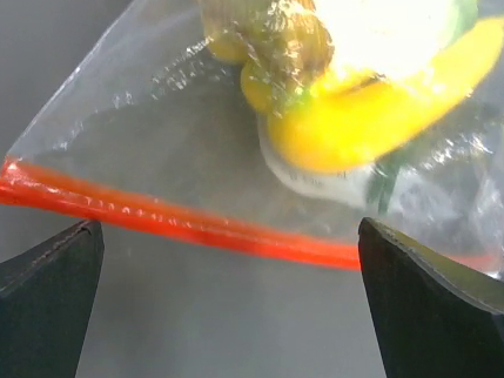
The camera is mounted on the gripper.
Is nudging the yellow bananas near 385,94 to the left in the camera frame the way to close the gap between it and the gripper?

yes

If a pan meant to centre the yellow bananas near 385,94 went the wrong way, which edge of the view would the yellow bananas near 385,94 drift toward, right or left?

right

